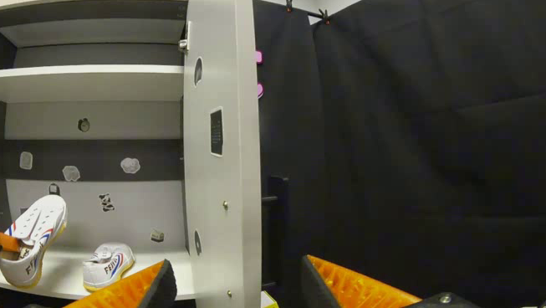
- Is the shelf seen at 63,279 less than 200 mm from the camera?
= No.
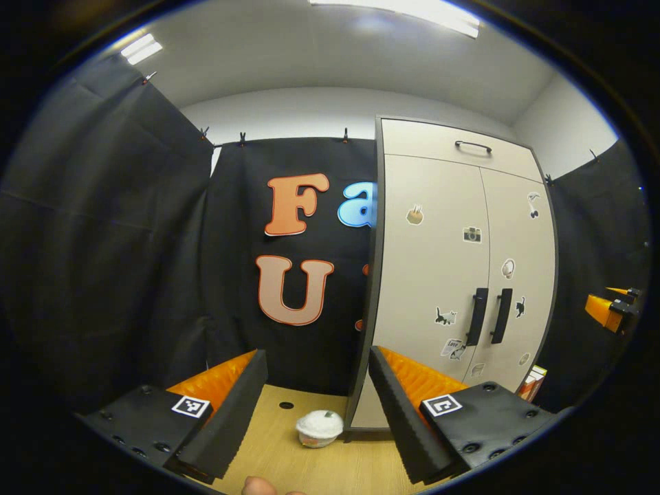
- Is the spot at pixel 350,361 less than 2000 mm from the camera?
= Yes.
